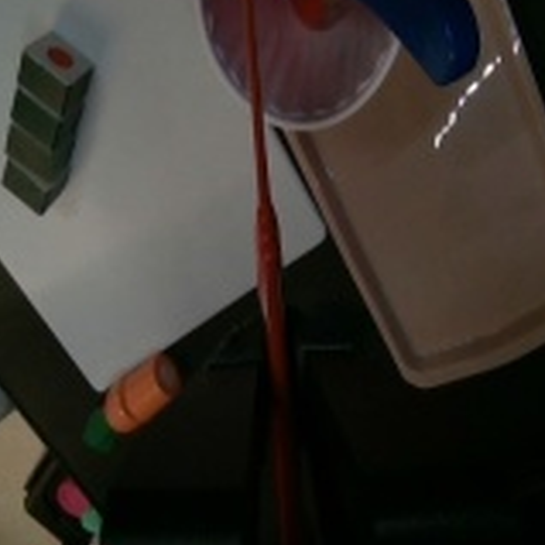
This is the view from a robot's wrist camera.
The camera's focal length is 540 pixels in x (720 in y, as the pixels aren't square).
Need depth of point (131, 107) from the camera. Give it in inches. 15.5 in.
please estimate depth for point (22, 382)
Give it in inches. 21.7 in.
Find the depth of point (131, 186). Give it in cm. 42.3 cm.
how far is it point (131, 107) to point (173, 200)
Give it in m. 0.061 m.
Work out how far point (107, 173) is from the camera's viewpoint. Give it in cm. 42.2 cm.
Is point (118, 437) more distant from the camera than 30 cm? Yes.
